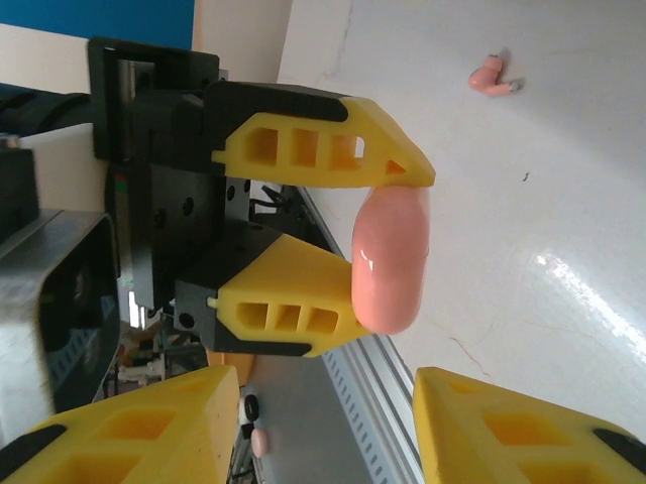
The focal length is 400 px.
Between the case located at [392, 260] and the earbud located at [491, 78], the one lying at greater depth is the earbud.
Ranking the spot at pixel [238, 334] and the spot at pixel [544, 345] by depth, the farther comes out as the spot at pixel [544, 345].
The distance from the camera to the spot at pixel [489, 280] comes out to 10.2 inches.
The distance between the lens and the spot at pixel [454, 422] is 2.6 inches.
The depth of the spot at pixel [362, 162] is 4.5 inches.
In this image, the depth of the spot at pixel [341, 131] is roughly 4.3 inches.
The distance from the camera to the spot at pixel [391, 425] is 14.2 inches.
